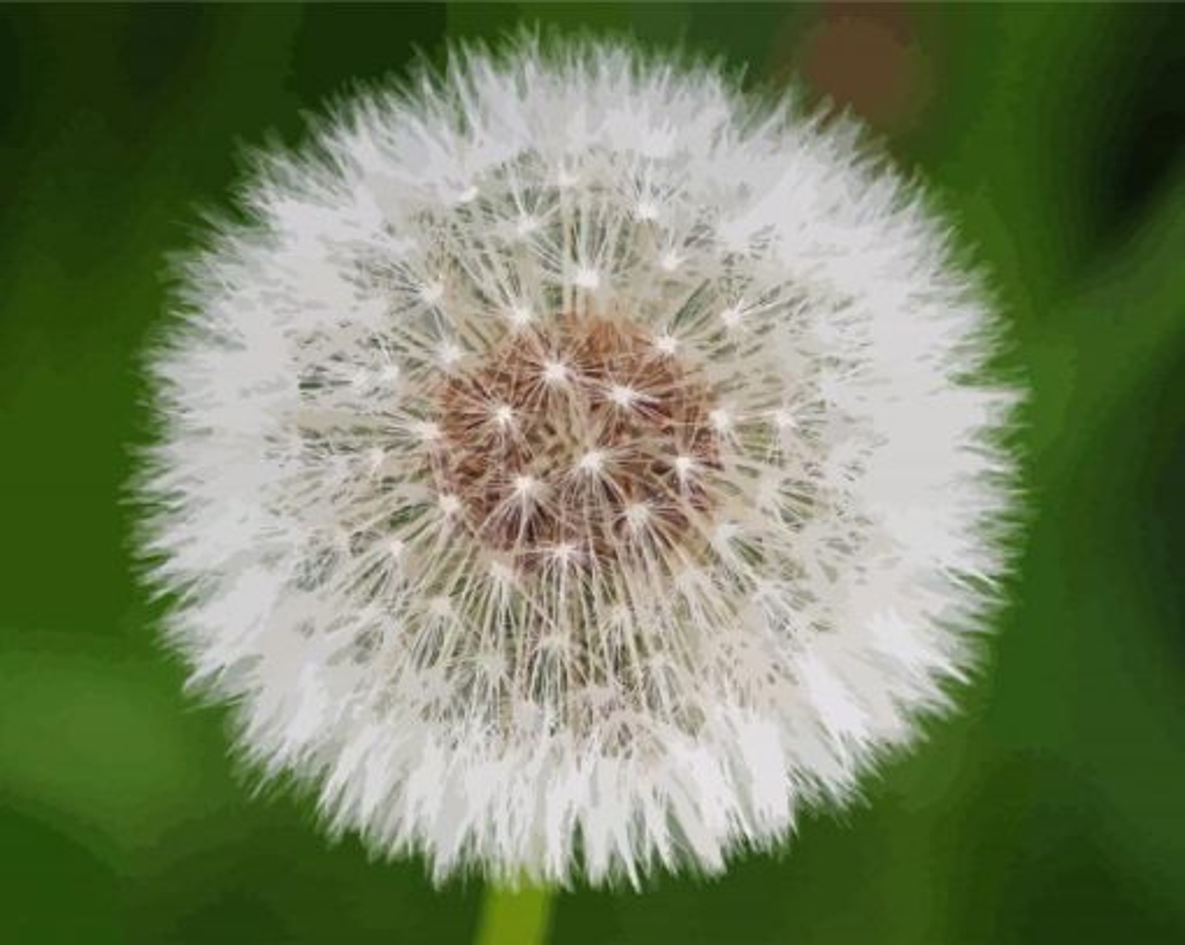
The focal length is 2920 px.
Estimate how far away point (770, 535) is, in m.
0.15
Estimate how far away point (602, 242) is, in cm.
15.4
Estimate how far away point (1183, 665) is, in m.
0.20
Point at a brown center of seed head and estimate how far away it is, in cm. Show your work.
Location: (577, 444)
Endpoints: (437, 442), (719, 446)
Size in pixels = sqrt((719 - 437)^2 + (446 - 442)^2) = 282 px
Physical size ≈ 1.4 cm
Distance from the camera = focal length * physical size / size in pixels = 2920 * 1.4 / 282 = 14.5 cm
